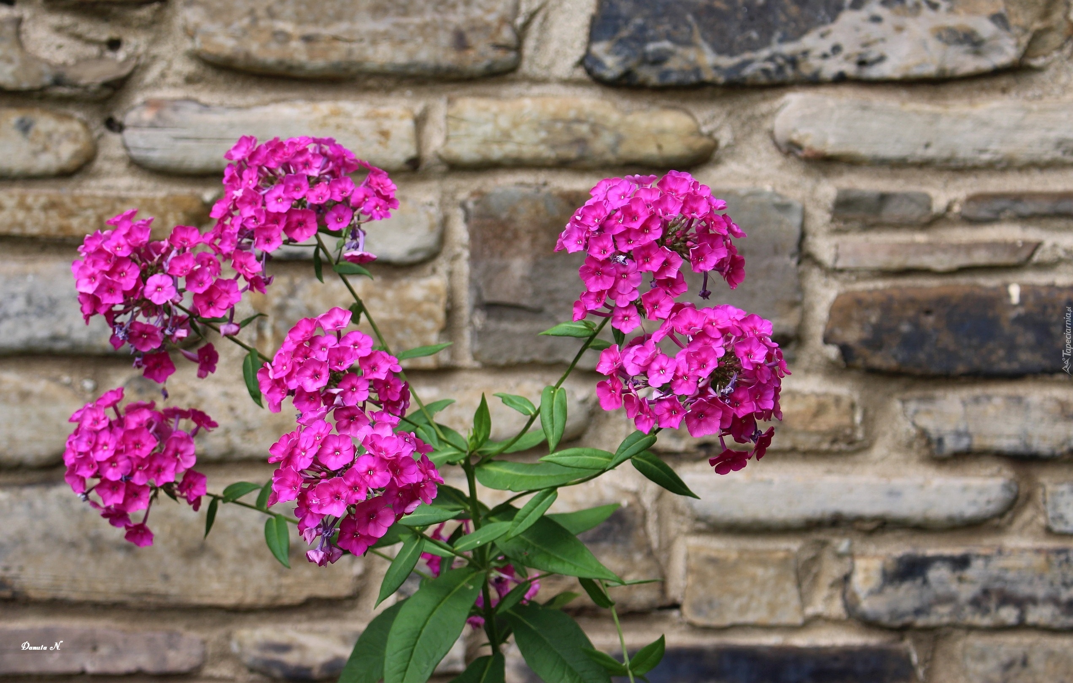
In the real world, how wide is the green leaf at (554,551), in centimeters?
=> 3.0 centimeters.
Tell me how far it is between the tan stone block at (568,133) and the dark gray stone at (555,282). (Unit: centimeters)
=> 12.9 centimeters.
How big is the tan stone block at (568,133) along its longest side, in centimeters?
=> 23.0 centimeters.
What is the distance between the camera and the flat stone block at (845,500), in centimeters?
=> 91.7 centimeters.
